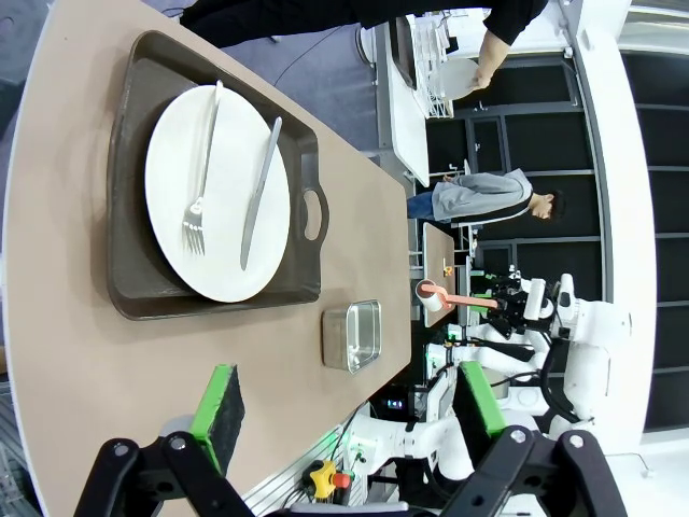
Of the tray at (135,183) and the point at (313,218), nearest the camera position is the tray at (135,183).
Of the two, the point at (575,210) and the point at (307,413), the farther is the point at (575,210).
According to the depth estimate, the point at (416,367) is 217.2 centimetres from the camera.
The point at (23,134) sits 22.3 centimetres from the camera.
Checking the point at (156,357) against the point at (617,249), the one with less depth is the point at (156,357).
